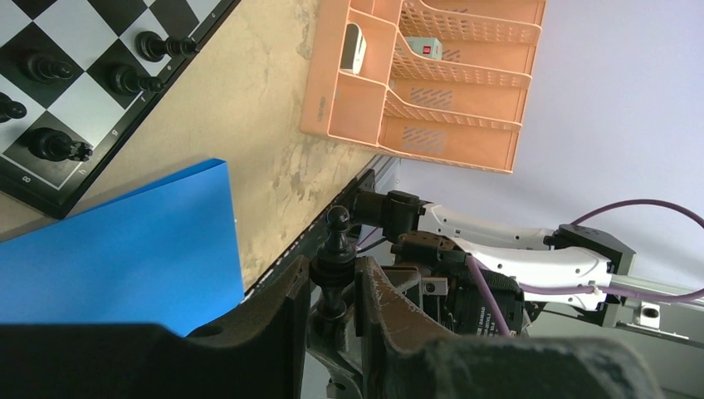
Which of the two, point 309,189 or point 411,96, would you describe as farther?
point 411,96

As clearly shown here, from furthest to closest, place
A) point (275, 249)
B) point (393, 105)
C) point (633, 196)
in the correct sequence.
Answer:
point (633, 196) > point (393, 105) > point (275, 249)

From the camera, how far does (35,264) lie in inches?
8.37

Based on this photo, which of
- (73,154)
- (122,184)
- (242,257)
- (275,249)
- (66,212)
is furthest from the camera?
(275,249)

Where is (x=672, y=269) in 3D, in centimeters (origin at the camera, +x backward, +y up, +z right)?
(-75.6, -14.3, 67.4)

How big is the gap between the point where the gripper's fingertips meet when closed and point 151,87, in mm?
170

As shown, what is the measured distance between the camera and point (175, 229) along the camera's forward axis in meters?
0.296

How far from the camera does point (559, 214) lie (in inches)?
31.92

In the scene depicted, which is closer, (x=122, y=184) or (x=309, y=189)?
(x=122, y=184)

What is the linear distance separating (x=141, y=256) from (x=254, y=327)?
249mm

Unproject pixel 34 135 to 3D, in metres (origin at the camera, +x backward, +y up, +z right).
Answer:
(-0.192, 0.037, -0.176)

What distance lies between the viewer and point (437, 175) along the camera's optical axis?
0.899 m

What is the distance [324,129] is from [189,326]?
269 mm

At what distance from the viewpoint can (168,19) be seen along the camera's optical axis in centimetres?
25.2

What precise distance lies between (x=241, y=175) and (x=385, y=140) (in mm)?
429

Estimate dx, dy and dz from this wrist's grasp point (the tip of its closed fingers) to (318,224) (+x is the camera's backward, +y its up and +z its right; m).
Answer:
(-0.420, -0.008, -0.054)

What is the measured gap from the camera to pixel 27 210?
0.686 ft

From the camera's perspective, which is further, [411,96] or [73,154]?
[411,96]

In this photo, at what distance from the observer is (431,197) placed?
3.069 feet

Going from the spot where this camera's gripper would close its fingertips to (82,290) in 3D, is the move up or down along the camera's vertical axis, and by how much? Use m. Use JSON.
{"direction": "down", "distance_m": 0.035}

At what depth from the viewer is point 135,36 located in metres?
0.231

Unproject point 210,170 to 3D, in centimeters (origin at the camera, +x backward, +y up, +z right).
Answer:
(-31.3, 2.8, -12.9)

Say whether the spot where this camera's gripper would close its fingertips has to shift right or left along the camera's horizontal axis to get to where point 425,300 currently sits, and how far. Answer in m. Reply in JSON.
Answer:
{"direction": "right", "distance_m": 0.053}

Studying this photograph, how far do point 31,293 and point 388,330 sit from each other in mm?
249

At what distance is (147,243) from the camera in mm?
276

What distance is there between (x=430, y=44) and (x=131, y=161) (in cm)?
49.2

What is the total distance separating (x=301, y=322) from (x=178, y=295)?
0.259 metres
